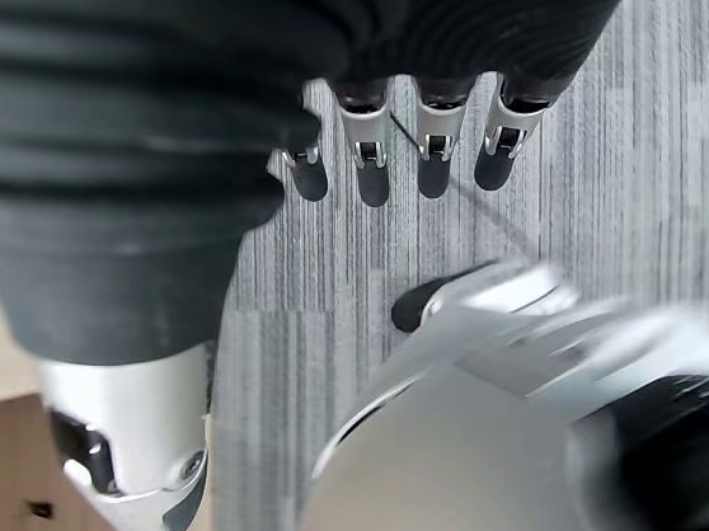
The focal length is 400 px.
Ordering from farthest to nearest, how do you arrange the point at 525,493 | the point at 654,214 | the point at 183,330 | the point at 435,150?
the point at 654,214, the point at 435,150, the point at 525,493, the point at 183,330

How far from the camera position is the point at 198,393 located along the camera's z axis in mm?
78

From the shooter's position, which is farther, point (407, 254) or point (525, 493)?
point (407, 254)

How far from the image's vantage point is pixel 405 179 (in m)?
0.624

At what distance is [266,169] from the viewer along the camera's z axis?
6.5cm

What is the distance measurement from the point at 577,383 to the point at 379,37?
4.28 inches

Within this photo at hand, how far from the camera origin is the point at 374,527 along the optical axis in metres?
0.116

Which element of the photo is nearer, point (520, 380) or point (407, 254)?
point (520, 380)

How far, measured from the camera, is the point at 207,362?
8.0 cm

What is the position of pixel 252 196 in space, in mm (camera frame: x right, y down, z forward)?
(-16, -10, 62)

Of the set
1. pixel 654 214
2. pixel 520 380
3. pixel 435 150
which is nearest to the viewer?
pixel 520 380

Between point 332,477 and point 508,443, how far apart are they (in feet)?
0.211

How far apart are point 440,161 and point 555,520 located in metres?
0.136

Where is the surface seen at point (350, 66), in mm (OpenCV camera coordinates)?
(-1, -40, 82)

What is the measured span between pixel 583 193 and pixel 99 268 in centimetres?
65.2

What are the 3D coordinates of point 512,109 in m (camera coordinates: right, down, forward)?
(0.049, -0.049, 0.129)

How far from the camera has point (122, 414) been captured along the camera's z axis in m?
0.063

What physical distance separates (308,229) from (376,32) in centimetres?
58.2

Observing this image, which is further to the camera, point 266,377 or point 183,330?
point 266,377

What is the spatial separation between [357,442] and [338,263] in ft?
1.622

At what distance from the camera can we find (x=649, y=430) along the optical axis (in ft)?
0.369

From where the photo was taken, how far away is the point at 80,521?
0.608 m

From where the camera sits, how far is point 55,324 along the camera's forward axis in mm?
53
